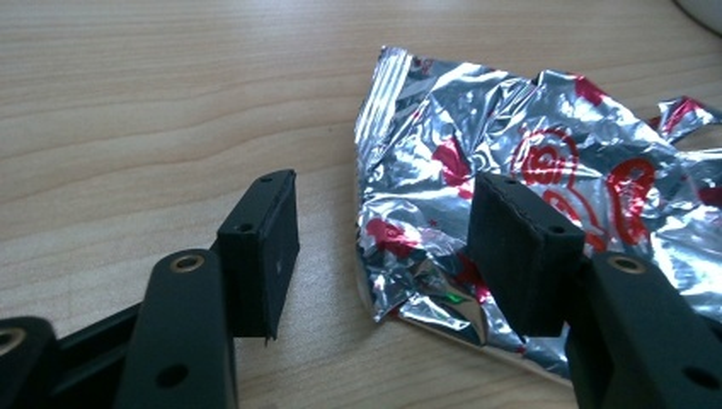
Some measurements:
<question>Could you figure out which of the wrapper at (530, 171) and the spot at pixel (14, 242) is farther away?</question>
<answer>the wrapper at (530, 171)</answer>
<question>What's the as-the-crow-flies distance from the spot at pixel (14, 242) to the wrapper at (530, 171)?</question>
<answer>6.1 in</answer>
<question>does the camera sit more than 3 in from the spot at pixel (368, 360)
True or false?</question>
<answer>true</answer>
